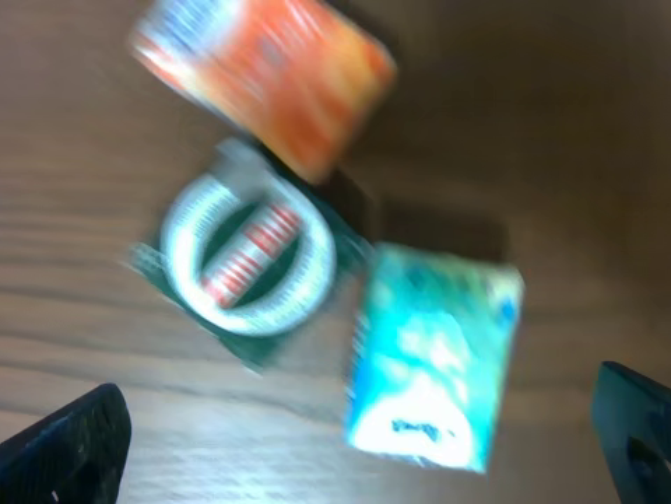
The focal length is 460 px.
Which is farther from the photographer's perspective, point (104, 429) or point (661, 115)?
point (661, 115)

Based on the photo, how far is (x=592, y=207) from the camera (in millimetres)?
189

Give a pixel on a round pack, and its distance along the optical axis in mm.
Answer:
(248,255), 160 mm

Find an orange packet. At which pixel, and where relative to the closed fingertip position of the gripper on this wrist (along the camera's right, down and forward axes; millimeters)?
(271,77), offset (-21, -86, 40)

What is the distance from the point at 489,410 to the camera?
161 mm

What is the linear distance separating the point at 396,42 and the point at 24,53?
0.147m

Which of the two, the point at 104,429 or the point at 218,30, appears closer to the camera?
the point at 104,429

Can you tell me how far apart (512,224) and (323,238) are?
0.083 m

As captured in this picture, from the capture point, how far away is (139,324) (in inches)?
7.28

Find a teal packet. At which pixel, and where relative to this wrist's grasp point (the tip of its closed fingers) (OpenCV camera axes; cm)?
(429, 357), offset (3.1, 0.3, 6.4)

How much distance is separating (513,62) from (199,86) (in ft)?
0.421

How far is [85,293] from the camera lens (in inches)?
7.23

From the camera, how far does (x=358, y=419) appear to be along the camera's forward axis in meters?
0.165

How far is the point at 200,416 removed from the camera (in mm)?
187

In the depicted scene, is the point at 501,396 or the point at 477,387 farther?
the point at 501,396

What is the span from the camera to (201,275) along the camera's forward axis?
0.160 meters

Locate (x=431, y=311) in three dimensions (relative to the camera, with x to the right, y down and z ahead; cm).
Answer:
(3.4, 2.1, 15.8)

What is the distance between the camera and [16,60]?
0.589ft

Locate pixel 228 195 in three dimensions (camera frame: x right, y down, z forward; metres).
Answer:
(-0.037, -0.020, 0.158)
